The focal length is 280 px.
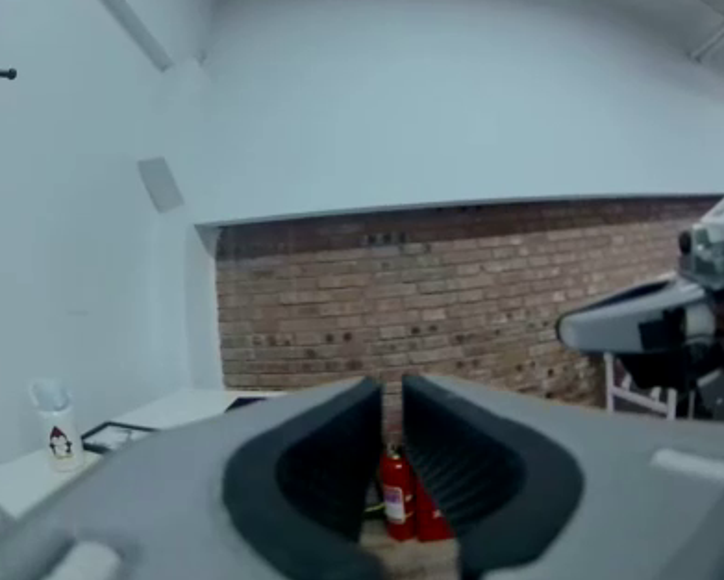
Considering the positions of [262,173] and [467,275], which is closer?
[262,173]

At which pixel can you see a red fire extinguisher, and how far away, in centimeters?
(393, 486), 96.4 centimeters

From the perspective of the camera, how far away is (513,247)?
1.083m

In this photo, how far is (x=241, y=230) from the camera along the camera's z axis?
111.7cm

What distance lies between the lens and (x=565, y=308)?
3.538 feet

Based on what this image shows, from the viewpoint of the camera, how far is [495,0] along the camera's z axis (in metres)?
0.910

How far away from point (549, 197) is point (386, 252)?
2.361 ft

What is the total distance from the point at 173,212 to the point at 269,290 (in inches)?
19.11

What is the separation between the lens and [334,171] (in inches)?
37.93

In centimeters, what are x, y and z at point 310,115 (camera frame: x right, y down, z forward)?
(-21.4, -67.6, 95.7)

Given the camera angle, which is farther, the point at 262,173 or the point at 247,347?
the point at 247,347

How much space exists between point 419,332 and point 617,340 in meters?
0.972

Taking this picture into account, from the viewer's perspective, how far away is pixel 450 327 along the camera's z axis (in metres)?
1.101

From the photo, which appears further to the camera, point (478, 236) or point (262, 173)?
point (478, 236)

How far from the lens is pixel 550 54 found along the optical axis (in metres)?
0.913

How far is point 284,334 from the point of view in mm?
1116

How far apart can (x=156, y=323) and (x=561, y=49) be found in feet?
7.382

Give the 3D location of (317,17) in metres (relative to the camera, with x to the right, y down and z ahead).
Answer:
(-0.235, -1.264, 0.939)
